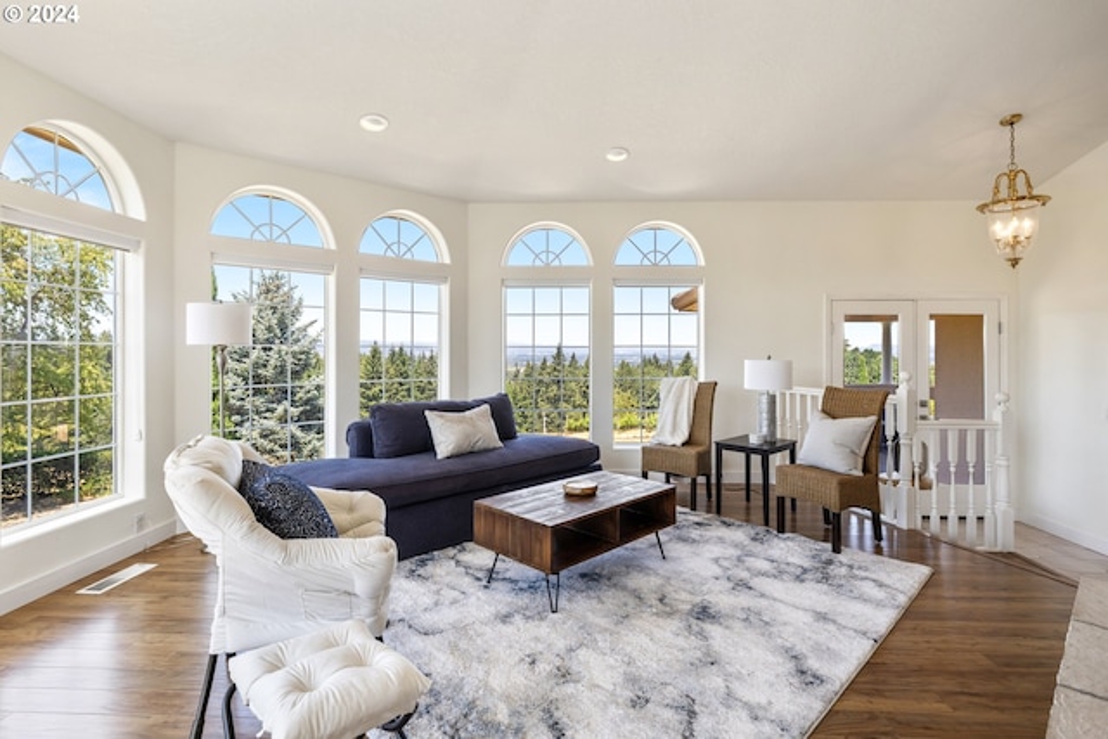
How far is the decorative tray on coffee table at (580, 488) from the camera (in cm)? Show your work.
Edges: (562, 489), (598, 488)
Real span: about 20.8 cm
Span in the image = sqrt((598 - 562)^2 + (489 - 488)^2) = 36 px
Focal length: about 500 px
Distance = focal length * real span / span in the image = 500 * 20.8 / 36 = 288.9 cm
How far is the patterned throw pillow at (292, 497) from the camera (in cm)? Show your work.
Edges: (241, 474), (337, 536)
Real span: about 42.1 cm
Span in the image = sqrt((337 - 241)^2 + (536 - 474)^2) = 114 px
Distance = focal length * real span / span in the image = 500 * 42.1 / 114 = 184.6 cm
